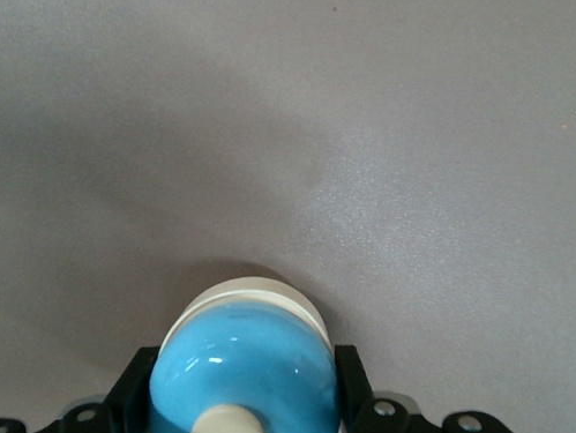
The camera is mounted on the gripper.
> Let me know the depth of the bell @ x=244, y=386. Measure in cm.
Estimated at 12 centimetres.
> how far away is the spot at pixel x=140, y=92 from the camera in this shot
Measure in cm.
The depth is 15 centimetres.
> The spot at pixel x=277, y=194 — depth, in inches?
6 inches, roughly.
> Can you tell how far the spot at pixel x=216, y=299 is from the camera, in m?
Around 0.14 metres.
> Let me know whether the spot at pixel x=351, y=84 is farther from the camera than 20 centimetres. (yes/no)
no
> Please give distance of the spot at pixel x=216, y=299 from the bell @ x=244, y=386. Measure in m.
I get 0.03 metres.
